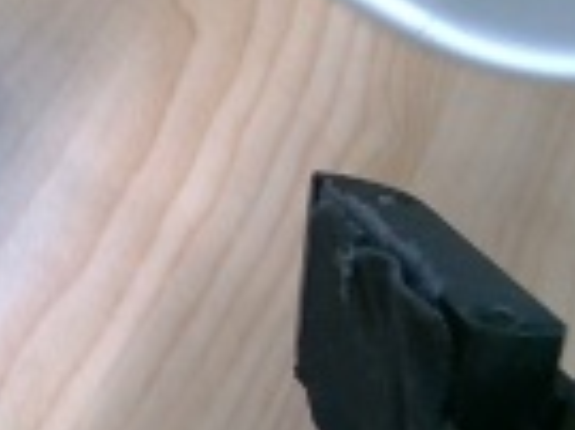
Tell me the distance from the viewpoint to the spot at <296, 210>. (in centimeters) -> ~25.0 cm
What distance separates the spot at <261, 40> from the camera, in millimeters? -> ~277 mm
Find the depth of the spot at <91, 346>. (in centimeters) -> ~20.9 cm
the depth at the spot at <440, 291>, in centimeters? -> ~8.8 cm
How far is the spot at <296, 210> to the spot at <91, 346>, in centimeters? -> ~6.9 cm
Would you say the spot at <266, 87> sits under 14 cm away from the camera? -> No
